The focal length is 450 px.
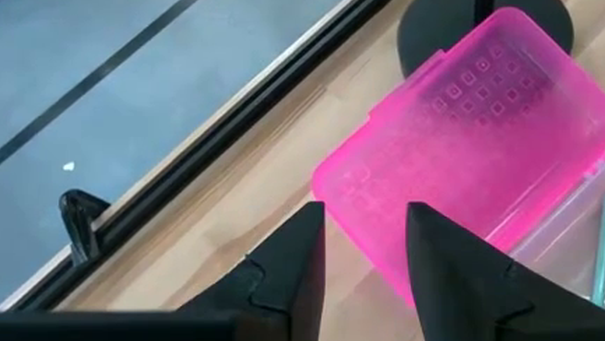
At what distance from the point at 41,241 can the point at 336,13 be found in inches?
61.11

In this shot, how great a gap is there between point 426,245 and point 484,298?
0.022 meters

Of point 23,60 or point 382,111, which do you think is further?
point 23,60

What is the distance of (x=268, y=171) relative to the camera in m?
0.428

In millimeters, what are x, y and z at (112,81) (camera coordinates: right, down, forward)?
(-765, -361, 1858)

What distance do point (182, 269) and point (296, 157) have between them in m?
0.143

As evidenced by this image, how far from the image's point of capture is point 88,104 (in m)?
1.845

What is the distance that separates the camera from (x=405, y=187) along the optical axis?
34.9cm

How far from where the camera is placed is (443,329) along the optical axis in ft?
0.264

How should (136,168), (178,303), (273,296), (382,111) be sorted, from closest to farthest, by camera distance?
(273,296)
(382,111)
(178,303)
(136,168)

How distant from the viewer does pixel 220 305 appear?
6.2 centimetres

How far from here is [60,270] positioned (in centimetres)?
43.2

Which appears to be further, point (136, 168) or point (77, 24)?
point (77, 24)

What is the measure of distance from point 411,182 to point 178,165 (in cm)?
22.4

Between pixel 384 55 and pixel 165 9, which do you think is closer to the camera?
pixel 384 55

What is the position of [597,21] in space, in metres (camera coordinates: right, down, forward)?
(0.272, -0.137, 0.392)

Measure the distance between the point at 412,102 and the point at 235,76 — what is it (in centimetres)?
140.8

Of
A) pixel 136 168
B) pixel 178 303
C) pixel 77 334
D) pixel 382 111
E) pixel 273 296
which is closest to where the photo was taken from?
pixel 77 334

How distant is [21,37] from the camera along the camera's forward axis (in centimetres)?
215.1

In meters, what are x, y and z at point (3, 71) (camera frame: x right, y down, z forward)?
(-1.341, -0.446, 2.082)

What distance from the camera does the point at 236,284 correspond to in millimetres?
68

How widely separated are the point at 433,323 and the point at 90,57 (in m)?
2.152

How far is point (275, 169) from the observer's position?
42.6 centimetres
